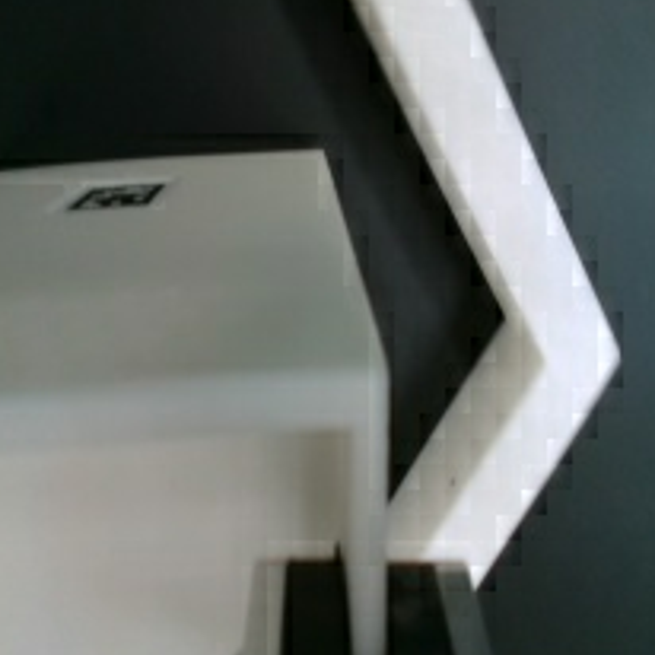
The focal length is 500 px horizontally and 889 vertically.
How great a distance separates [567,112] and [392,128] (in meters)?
0.065

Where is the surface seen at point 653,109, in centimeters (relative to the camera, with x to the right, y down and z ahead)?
(12.2, -4.6, 19.0)

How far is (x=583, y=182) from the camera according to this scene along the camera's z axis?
0.629 feet

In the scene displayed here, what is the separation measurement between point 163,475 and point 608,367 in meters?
0.145

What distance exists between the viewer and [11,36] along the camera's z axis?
16.2 centimetres

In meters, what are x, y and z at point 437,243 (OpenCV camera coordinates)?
(0.041, -0.018, 0.189)

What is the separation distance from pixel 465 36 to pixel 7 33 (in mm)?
144

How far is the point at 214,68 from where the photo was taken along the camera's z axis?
0.558 ft

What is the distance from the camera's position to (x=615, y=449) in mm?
212

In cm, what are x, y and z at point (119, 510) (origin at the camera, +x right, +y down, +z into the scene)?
(-5.8, 2.9, 14.0)

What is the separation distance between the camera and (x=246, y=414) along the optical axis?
0.063 meters

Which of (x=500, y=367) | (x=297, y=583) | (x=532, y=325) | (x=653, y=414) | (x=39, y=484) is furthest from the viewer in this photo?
(x=653, y=414)

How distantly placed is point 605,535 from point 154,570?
18.6 cm

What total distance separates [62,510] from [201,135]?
0.080m

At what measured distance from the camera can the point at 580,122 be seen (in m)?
0.188

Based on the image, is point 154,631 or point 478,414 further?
point 478,414

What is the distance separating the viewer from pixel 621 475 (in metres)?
0.215

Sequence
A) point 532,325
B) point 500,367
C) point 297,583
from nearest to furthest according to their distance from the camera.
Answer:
1. point 297,583
2. point 532,325
3. point 500,367

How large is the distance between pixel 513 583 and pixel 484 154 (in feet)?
0.381

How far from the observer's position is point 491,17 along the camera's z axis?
7.00 inches

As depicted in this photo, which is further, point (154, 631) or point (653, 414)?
point (653, 414)

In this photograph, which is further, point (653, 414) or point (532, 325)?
point (653, 414)

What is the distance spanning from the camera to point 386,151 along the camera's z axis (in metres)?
0.181
